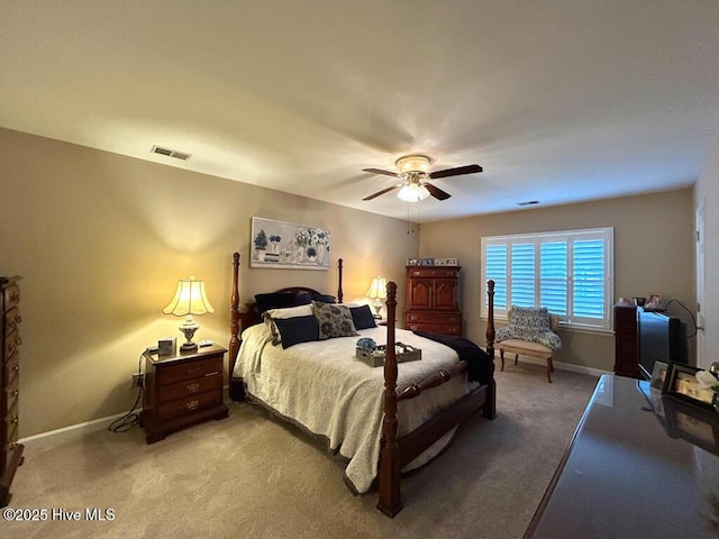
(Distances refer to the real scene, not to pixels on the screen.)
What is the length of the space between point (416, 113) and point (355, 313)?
2442 millimetres

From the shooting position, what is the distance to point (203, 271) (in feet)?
10.9

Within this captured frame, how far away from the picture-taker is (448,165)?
2.93 m

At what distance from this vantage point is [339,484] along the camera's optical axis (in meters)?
2.04

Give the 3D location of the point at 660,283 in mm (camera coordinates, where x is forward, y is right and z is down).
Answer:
(3818, 3860, 180)

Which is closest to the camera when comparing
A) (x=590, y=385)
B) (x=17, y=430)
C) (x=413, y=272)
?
(x=17, y=430)

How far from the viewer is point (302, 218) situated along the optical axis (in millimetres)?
4207

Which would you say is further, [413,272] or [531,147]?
[413,272]

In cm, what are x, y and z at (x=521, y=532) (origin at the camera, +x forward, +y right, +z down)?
(166, 91, 147)

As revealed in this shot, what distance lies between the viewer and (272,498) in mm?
1902

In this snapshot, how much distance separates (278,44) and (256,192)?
2.46 metres

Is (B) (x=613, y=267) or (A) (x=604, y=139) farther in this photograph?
(B) (x=613, y=267)

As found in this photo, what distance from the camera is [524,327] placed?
14.7 feet

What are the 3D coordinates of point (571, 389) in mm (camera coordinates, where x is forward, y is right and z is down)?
(3727, 2654, 1500)

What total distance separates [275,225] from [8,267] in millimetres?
2331

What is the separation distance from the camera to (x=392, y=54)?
1489 mm

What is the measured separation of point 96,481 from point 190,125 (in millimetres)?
2596

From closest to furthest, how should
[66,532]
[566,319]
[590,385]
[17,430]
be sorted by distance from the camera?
[66,532] < [17,430] < [590,385] < [566,319]

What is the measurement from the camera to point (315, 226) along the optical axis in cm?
433

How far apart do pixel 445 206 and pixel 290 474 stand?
399 centimetres

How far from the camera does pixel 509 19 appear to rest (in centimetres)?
128

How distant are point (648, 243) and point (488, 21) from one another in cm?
423

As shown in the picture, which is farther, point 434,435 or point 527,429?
point 527,429
